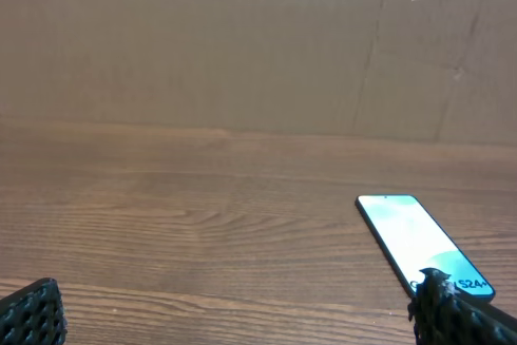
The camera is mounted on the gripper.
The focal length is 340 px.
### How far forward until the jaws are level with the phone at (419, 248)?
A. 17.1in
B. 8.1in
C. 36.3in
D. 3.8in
B. 8.1in

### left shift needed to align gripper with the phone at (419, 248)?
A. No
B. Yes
A. No

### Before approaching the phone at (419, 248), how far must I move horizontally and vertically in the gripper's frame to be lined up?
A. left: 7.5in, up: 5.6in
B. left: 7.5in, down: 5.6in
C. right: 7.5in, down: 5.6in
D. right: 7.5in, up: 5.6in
C. right: 7.5in, down: 5.6in

